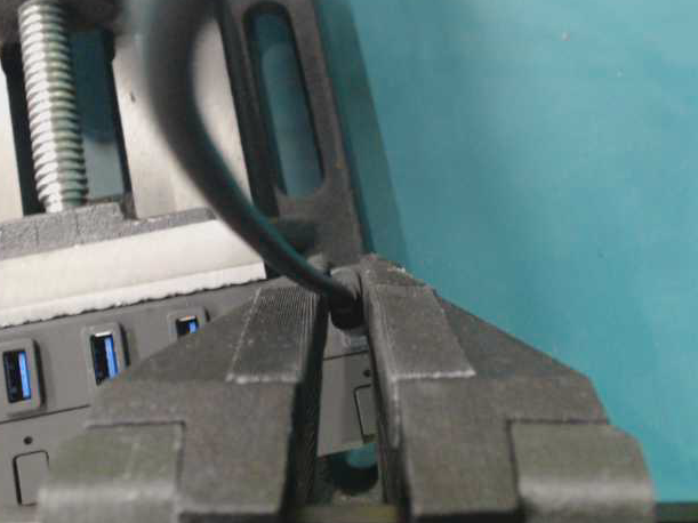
Along the camera's viewing axis, the spot at pixel 536,337 is twenty-four centimetres out.
The distance from the spot at pixel 386,141 to the hub at 98,353 is twelve centimetres.
The estimated depth of the hub at 98,353 from the camera is eighteen centimetres.
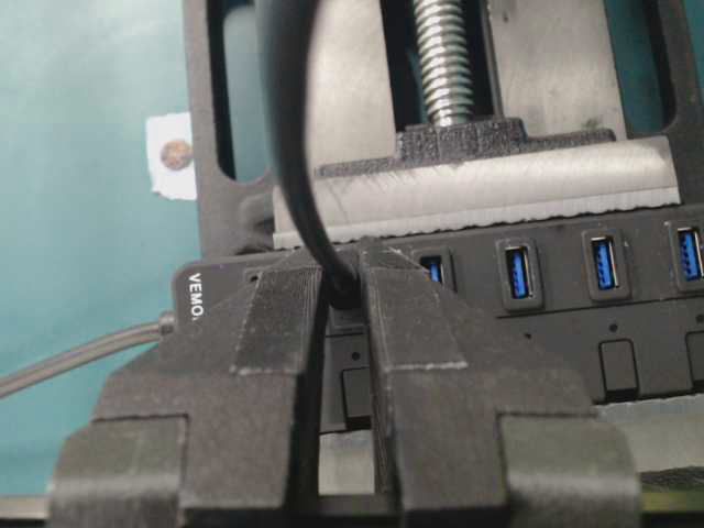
Along the camera's viewing axis, the fixed hub at 573,319 is seventeen centimetres out.
The distance from the spot at pixel 226,29 to the fixed hub at 573,319 is sixteen centimetres.
The estimated depth of the spot at pixel 535,188 from the camera is eighteen centimetres.
